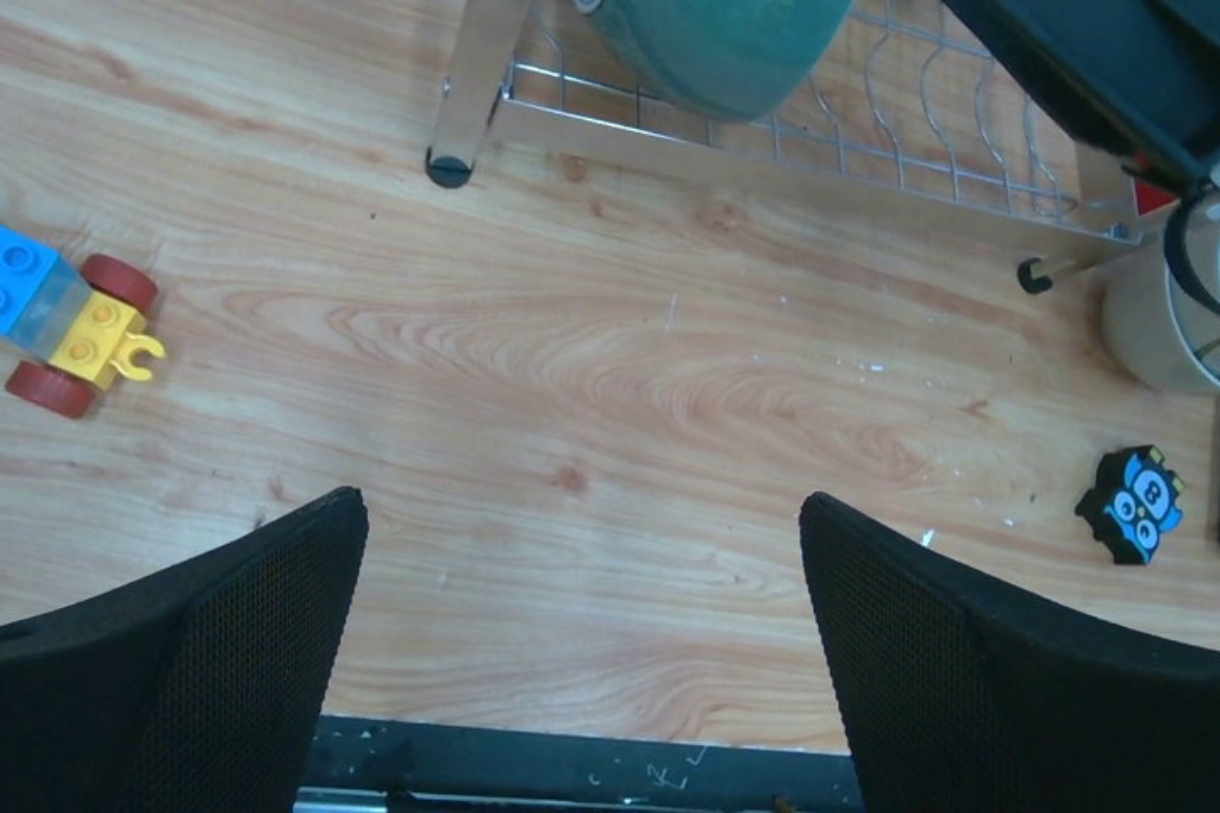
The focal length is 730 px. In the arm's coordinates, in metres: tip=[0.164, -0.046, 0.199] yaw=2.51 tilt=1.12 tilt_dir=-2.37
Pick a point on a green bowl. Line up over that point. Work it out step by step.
Green bowl: at (720, 55)
Where the gripper would land: (441, 541)
Error right in the picture ≈ 0.075 m
Error up in the picture ≈ 0.177 m
Picture right, in the arm's axes = (cos(yaw), sin(yaw)) = (cos(2.51), sin(2.51)) = (-0.807, 0.590)
Picture up, in the arm's axes = (-sin(yaw), cos(yaw)) = (-0.590, -0.807)
Move = error right · picture right + error up · picture up = 0.075 · (-0.807, 0.590) + 0.177 · (-0.590, -0.807) = (-0.165, -0.099) m
Target = tip + move = (0.164, -0.046) + (-0.165, -0.099) = (-0.001, -0.145) m
Length of the move = √((-0.165)² + (-0.099)²) = 0.192 m
Already lined up (within 0.02 m)? 0.192 ≥ 0.02, so no
